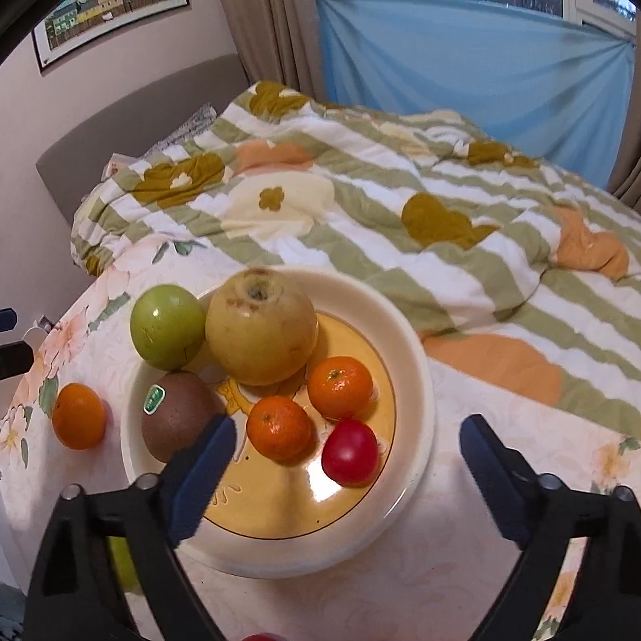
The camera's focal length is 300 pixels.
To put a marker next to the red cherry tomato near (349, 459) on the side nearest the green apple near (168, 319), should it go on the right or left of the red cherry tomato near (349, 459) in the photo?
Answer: Left
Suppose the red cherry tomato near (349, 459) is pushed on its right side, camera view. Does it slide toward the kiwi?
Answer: Yes
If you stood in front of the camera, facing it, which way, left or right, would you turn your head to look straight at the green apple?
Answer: Right
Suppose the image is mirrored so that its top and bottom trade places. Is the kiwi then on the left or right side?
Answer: Left
